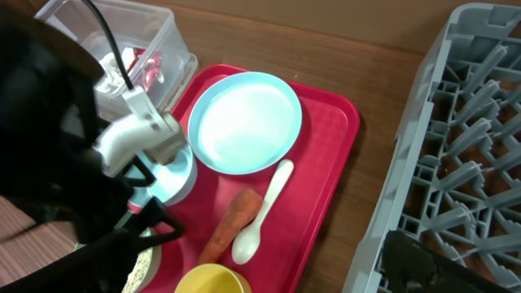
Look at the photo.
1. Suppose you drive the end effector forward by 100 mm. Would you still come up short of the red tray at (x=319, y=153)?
Yep
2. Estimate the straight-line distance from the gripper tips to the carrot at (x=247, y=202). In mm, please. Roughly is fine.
~250 mm
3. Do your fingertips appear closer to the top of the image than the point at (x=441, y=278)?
Yep
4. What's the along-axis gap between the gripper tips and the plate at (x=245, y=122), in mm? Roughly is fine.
~337 mm
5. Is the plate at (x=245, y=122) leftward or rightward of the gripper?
Left
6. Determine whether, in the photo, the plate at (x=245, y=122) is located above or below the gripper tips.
Above
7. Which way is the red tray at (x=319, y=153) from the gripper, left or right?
Right
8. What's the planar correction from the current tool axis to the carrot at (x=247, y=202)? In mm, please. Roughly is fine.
Left 15 mm / down 137 mm
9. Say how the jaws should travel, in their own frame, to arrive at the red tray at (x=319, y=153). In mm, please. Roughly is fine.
Right 89 mm / down 100 mm / forward 279 mm
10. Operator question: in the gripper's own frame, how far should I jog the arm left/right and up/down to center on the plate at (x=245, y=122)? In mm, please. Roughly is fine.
Left 23 mm / down 73 mm
